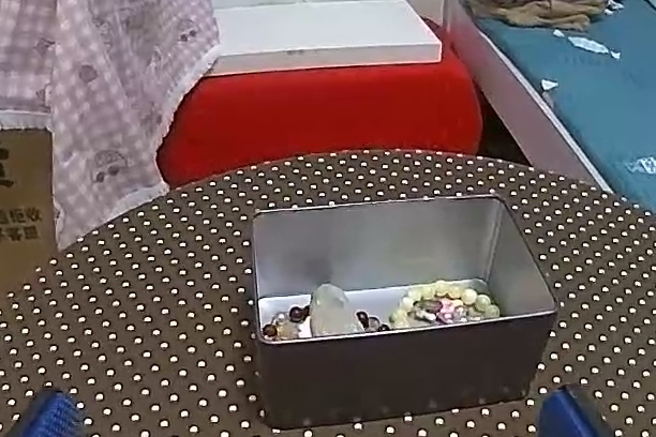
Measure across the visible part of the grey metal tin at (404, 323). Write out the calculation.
True span ≈ 11.7 cm
Edge pixels: (396, 200), (411, 416)
Apparent span = √((411 - 396)² + (416 - 200)²) = 217 px
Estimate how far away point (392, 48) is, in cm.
146.2
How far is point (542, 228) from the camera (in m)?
0.453
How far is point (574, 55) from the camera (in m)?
1.362
